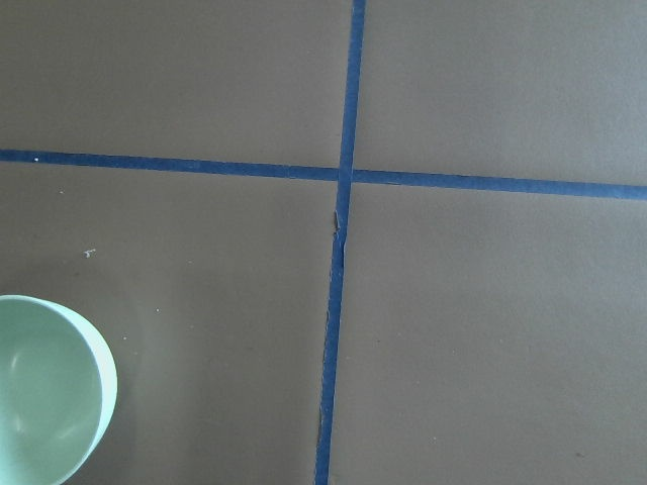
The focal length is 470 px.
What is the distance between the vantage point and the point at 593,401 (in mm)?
340

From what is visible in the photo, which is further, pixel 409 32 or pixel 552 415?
pixel 409 32

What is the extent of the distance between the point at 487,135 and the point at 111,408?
340mm

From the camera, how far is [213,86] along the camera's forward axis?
0.373 meters

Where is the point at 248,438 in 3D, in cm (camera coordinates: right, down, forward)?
(-5.8, 15.1, 35.7)

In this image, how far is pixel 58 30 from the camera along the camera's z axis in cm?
38.6

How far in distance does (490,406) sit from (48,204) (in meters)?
0.380

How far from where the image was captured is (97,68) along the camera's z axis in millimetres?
381

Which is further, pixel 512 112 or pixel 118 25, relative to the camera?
pixel 118 25

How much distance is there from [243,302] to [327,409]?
103 mm

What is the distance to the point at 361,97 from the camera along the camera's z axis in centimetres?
36.4

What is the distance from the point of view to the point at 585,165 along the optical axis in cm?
34.8

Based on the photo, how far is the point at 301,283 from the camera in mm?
360

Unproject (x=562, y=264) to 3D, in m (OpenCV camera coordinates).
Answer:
(0.176, 0.017, 0.346)

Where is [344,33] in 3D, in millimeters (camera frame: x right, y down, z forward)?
(15, -163, 367)

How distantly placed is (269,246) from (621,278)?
0.263 meters

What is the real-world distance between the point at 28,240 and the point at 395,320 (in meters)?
0.301

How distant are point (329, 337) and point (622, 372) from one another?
215mm

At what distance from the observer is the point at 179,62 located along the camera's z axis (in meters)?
0.376

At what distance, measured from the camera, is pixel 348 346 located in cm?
35.5

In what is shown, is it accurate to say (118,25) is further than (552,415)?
Yes
